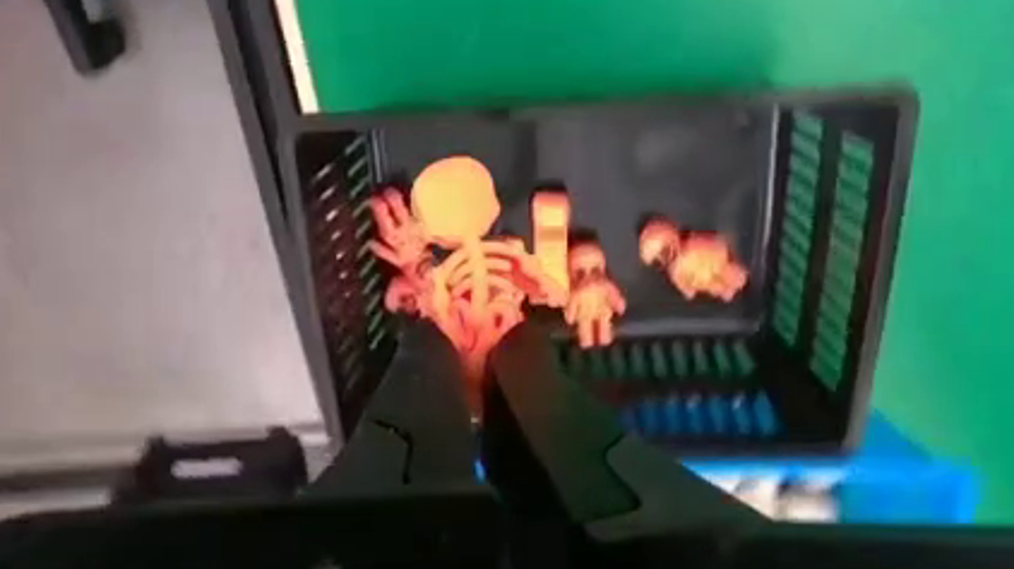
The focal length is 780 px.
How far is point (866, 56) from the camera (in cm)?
23.0
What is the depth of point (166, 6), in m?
0.903
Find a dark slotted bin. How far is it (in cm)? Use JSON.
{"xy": [736, 378], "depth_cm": 24.9}
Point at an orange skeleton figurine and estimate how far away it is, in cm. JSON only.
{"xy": [693, 258], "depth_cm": 24.3}
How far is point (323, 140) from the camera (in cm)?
20.6
